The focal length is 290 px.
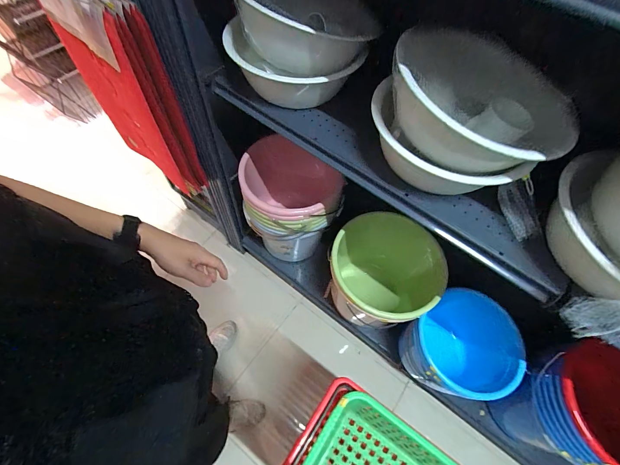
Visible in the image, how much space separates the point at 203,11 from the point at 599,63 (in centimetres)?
71.9

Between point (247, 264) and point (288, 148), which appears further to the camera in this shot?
point (247, 264)

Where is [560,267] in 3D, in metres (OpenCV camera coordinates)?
(0.449, 0.063, 0.522)

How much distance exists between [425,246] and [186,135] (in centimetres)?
86.8

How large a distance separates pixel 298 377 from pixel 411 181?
3.279 ft

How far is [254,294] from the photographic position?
1388mm

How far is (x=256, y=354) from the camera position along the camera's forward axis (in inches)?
50.12

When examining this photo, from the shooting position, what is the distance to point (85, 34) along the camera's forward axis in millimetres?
616

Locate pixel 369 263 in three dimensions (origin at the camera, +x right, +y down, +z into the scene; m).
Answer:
(0.245, 0.128, 1.200)

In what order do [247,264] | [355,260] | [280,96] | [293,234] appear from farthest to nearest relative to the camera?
[247,264], [355,260], [293,234], [280,96]

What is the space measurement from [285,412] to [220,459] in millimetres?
269

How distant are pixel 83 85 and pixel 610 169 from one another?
220.0 cm

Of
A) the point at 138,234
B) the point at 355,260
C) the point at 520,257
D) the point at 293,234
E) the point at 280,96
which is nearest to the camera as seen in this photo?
the point at 138,234

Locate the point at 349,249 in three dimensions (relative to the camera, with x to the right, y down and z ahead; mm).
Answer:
(161, 69, 1199)

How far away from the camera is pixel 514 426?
1025 mm

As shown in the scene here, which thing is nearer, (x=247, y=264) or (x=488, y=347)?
(x=488, y=347)

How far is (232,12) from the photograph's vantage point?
0.561 meters

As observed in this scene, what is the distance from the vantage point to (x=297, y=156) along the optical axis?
101.9 cm

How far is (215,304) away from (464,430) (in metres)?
1.196

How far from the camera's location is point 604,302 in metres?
0.449

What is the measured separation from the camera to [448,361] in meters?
1.098

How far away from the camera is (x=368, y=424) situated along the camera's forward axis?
677 millimetres

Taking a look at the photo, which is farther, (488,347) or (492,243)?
(488,347)
